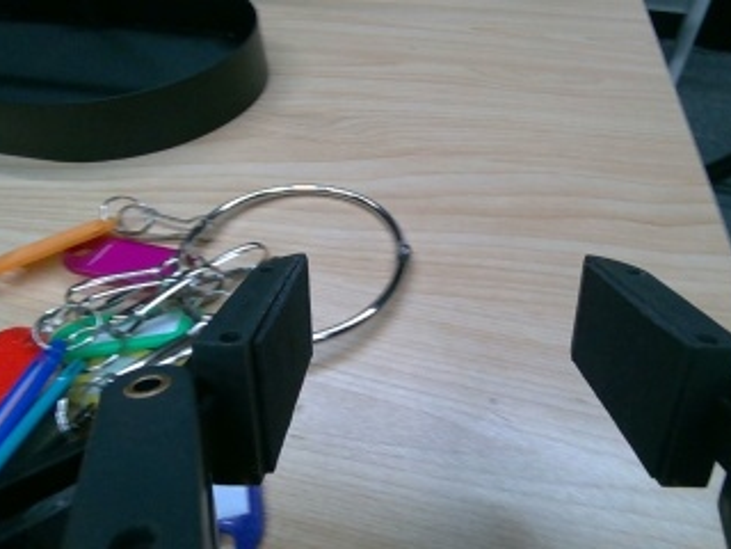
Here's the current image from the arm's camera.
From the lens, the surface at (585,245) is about 19 centimetres away.
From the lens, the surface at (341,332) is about 16 centimetres away.
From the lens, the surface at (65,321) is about 17 centimetres away.
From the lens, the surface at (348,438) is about 14 centimetres away.
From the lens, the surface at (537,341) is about 16 centimetres away.
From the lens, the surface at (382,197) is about 21 centimetres away.
